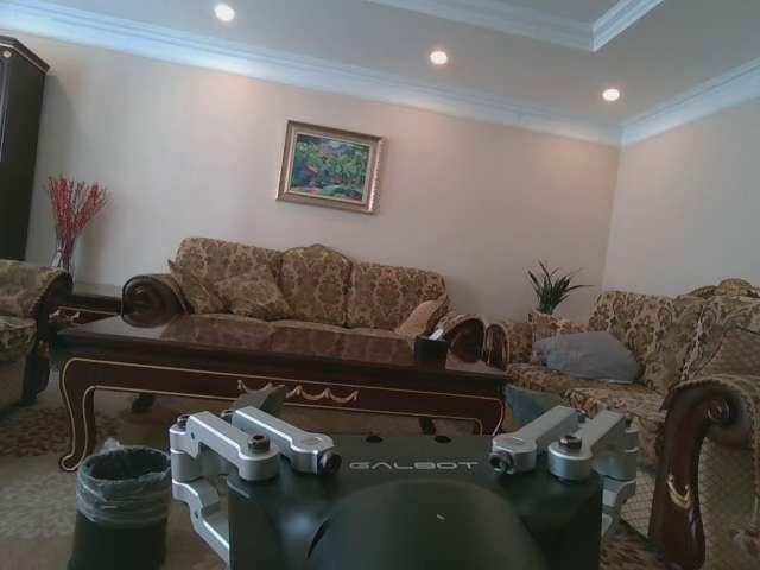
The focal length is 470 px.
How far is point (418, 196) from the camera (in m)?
3.917
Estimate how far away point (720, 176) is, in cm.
315.3
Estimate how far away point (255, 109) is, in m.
3.685
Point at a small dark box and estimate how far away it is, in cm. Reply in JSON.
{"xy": [430, 349], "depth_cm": 201.7}
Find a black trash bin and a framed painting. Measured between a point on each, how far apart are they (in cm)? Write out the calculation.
Black trash bin: pixel (114, 505), depth: about 109.8 cm
Framed painting: pixel (329, 166), depth: about 378.7 cm
Gap in the image plane: about 152.8 cm
Depth gap = 378.7 - 109.8 = 268.9 cm
Straight-line distance = sqrt(gap in the image plane^2 + depth gap^2) = sqrt(152.8^2 + 268.9^2) = 309.3 cm
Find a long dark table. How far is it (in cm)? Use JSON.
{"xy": [286, 358], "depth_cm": 172.6}
